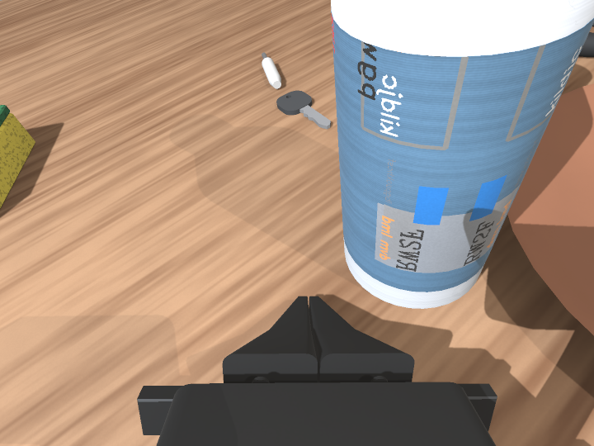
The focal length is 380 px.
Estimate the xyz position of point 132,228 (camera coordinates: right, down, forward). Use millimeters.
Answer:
(-98, 3, 224)

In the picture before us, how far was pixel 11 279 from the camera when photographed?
21.1 centimetres

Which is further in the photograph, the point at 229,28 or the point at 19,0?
the point at 19,0

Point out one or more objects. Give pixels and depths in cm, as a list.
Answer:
- plug [271,72]: 30.3 cm
- key [301,105]: 27.8 cm
- bottle [441,130]: 9.6 cm

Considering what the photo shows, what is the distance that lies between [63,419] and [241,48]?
325 mm

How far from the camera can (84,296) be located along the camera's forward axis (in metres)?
0.197

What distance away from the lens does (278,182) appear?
0.234m

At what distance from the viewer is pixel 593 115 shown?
21.2 centimetres

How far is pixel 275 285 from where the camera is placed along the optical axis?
0.610ft

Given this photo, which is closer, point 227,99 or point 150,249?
point 150,249

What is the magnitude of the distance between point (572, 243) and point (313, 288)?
0.386ft

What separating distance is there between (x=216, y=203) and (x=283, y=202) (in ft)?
0.136

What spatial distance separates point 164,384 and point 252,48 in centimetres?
30.7

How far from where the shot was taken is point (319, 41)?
348 millimetres

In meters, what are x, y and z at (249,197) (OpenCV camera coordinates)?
(-0.029, -0.015, 0.228)

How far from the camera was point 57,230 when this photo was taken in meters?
0.231

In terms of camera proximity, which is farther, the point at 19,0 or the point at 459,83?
the point at 19,0

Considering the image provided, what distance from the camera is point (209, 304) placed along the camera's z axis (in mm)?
184
